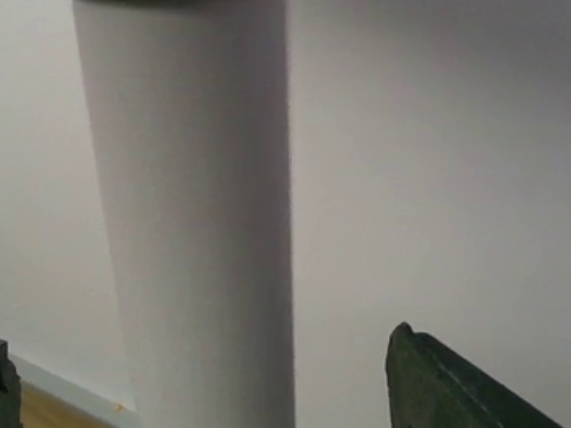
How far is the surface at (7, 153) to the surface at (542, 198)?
38.9cm.
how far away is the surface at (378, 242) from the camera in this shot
37.0cm.
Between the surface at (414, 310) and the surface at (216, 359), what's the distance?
32.6cm.
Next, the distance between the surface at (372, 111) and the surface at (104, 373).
36.6cm.
